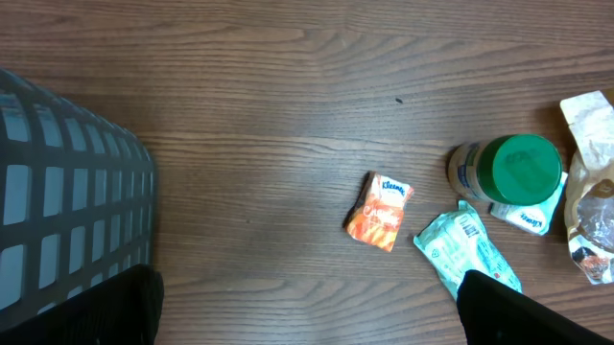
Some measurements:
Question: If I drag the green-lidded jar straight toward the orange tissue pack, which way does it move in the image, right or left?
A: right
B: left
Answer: B

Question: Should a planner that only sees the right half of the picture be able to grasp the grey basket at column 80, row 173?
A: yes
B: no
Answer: B

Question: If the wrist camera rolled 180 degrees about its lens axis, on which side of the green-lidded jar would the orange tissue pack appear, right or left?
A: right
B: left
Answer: A

